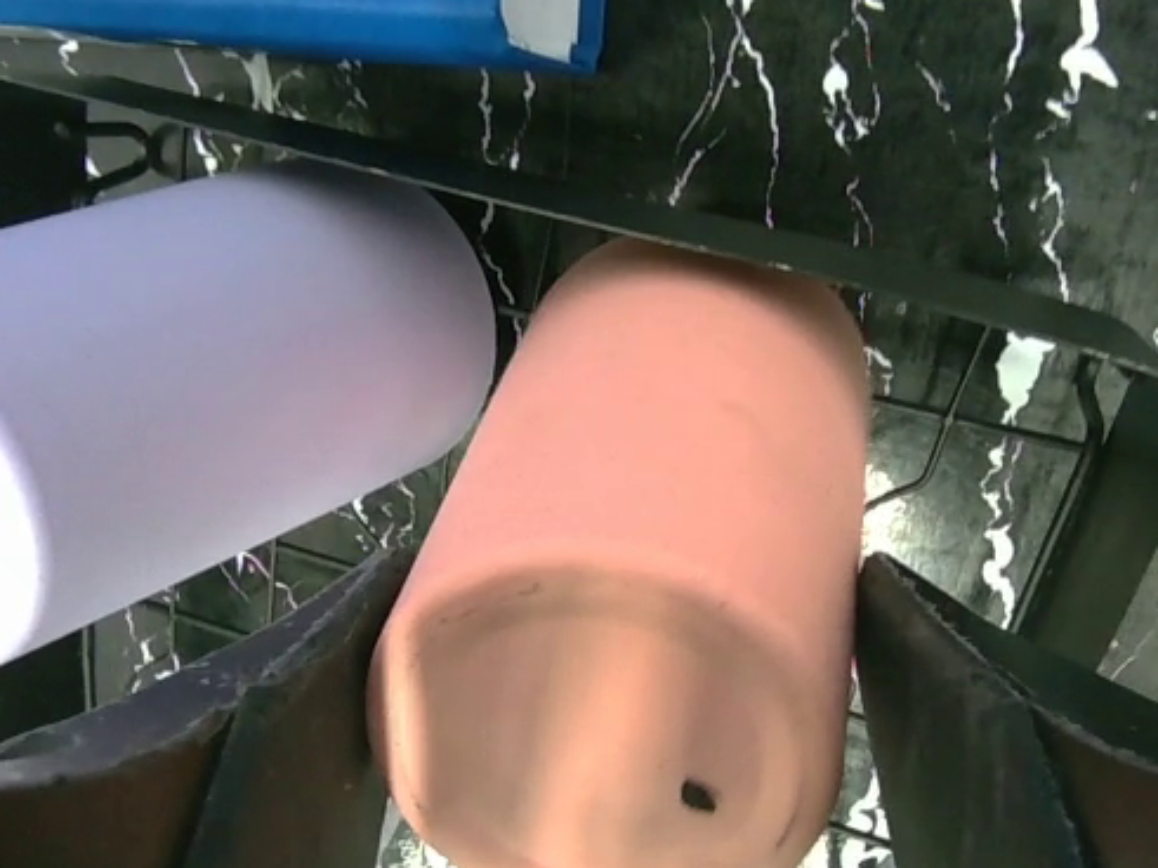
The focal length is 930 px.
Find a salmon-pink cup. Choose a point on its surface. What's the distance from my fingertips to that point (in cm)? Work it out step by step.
Where the fingertips would meet: pixel (634, 571), depth ≈ 14.9 cm
Salmon-pink cup: pixel (614, 659), depth ≈ 11.0 cm
Ahead = object depth - fingertip depth = 11.0 - 14.9 = -3.9 cm
Right of the fingertips ≈ -0.2 cm
Down from the fingertips ≈ 0.5 cm
Straight-line distance = sqrt(ahead^2 + right^2 + down^2) = sqrt((-3.9)^2 + (-0.2)^2 + 0.5^2) = 3.9 cm
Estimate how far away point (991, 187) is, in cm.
22.5
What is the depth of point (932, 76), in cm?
22.0
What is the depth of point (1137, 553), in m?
0.187
